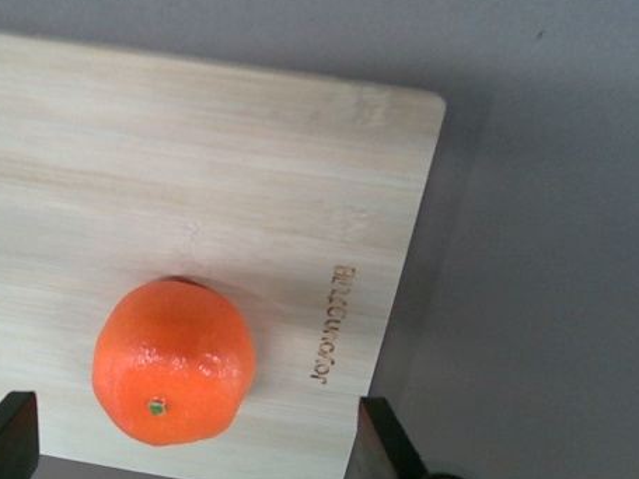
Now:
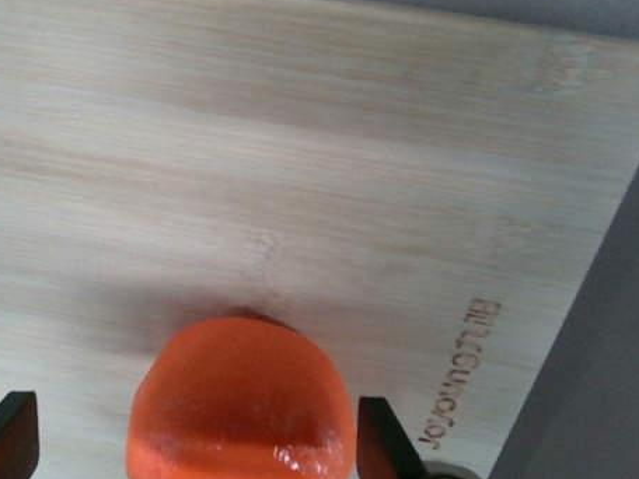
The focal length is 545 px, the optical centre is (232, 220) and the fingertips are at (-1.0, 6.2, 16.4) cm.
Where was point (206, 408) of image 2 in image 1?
[145, 335]
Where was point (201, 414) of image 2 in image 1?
[142, 338]
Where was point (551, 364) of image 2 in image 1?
[396, 313]
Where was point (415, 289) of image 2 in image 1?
[295, 259]
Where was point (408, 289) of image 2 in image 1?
[291, 259]
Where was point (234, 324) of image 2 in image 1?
[169, 284]
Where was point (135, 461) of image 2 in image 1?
[97, 375]
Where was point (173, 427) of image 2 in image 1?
[123, 349]
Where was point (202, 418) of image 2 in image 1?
[142, 341]
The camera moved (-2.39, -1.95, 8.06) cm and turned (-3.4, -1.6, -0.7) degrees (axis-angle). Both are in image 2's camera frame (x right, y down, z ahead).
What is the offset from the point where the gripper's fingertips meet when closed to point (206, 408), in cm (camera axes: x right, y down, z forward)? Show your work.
Same point in image 1: (145, 335)
Lens distortion: small
Without the rotation = (145, 335) rotated by (3.4, 1.6, 0.7) degrees = (160, 300)
Parallax in y = 300 - 408 = -108 px
Pixels from centre = 300 - 220 = 80 px
Depth = (focal length × move down - pixels from centre × move ahead) / parallax = (545 × (-1.95) - 80 × 8.06) / (-108) = (-1062.75 - 644.8) / (-108) = -1707.55 / (-108) = 15.8 cm
Right of the camera = (x - centre x) × depth / focal length = (206 - 232) × 15.8 / 545 = -0.8 cm
Down from the camera = (y - centre y) × depth / focal length = (408 - 220) × 15.8 / 545 = 5.5 cm
From the fingertips = (right, down, depth) - fingertips = (-0.8, 5.5, 15.8) - (-1.0, 6.2, 16.4) = (0.2, -0.7, -0.6) cm
Would closing now pinch that exact spot? yes
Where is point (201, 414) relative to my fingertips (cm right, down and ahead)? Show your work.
Same point in image 1: (142, 338)
Lens distortion: small
Without the rotation = (142, 338) rotated by (3.4, 1.6, 0.7) degrees = (157, 303)
Parallax in y = 303 - 414 = -111 px
Pixels from centre = 303 - 220 = 83 px
Depth = (focal length × move down - pixels from centre × move ahead) / parallax = (545 × (-1.95) - 83 × 8.06) / (-111) = (-1062.75 - 668.98) / (-111) = -1731.73 / (-111) = 15.6 cm
Right of the camera = (x - centre x) × depth / focal length = (201 - 232) × 15.6 / 545 = -0.9 cm
Down from the camera = (y - centre y) × depth / focal length = (414 - 220) × 15.6 / 545 = 5.6 cm
From the fingertips = (right, down, depth) - fingertips = (-0.9, 5.6, 15.6) - (-1.0, 6.2, 16.4) = (0.1, -0.6, -0.8) cm
Would closing now pinch that exact spot? yes
